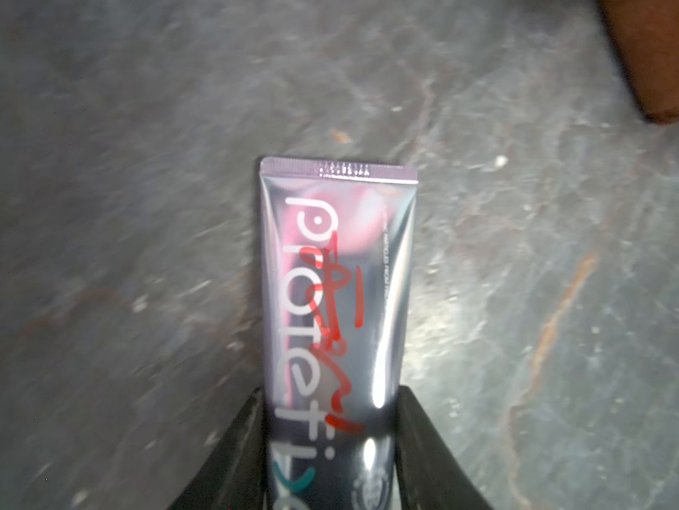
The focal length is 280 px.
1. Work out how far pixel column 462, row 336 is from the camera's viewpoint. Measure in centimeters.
It's about 11.2 cm away.
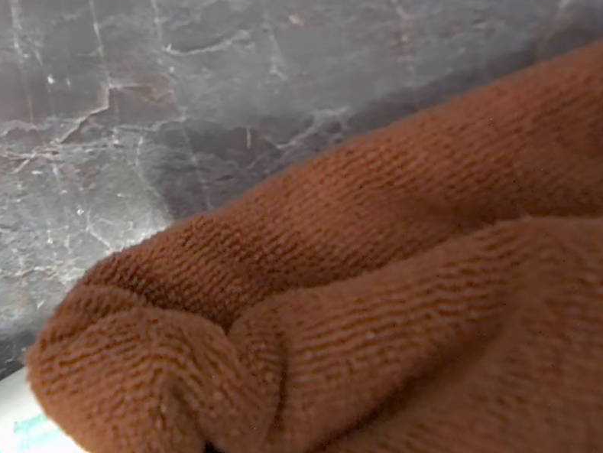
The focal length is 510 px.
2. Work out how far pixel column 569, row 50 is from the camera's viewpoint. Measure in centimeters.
It's about 9.8 cm away.
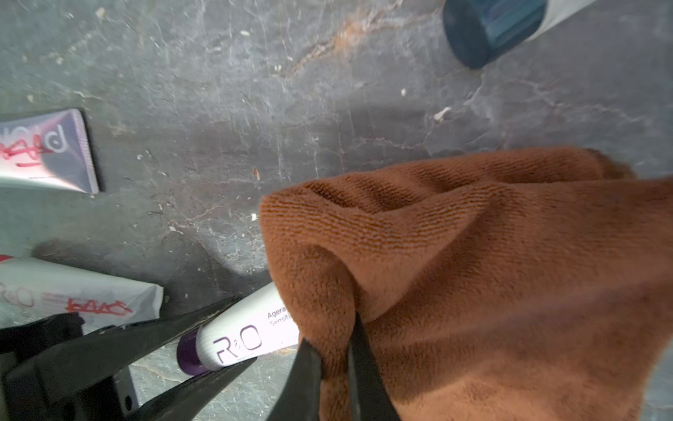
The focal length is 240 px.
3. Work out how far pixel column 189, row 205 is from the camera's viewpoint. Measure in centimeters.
It's about 15.4 cm away.
